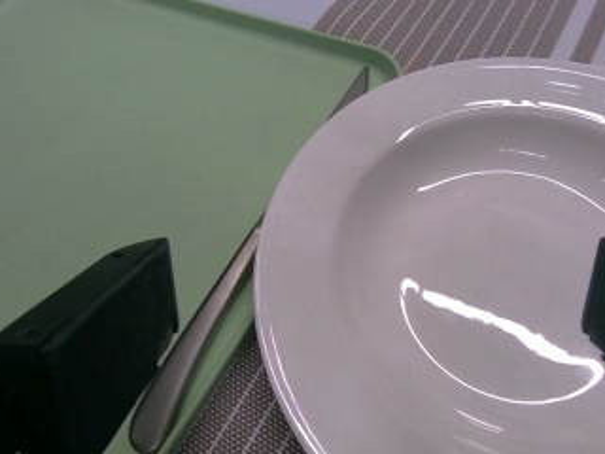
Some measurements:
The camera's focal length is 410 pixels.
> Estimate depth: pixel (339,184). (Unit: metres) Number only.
0.188
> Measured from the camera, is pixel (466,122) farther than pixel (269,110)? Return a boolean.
False
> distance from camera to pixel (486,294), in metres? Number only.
0.171
